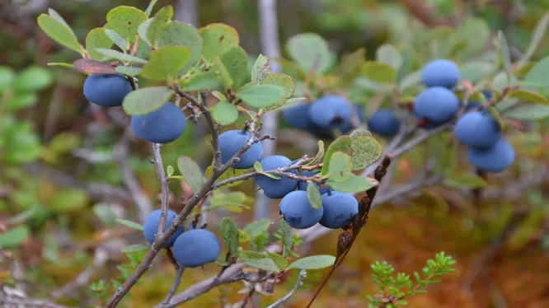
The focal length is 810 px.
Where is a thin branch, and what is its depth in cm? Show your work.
Position in the image: (272, 172)
Edge pixels: (213, 185), (319, 178)
Size in the image = sqrt((319 - 213)**2 + (185 - 178)**2) = 106 px
True size ~ 1.9 cm
Distance from the camera = focal length * true size / size in the image = 810 * 1.9 / 106 = 14.5 cm
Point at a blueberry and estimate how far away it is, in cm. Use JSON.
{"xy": [160, 124], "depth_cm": 13.7}
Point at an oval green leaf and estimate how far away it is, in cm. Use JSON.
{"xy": [146, 100], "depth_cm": 13.0}
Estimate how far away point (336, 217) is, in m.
0.150
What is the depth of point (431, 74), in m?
0.212
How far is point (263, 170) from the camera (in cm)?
14.8
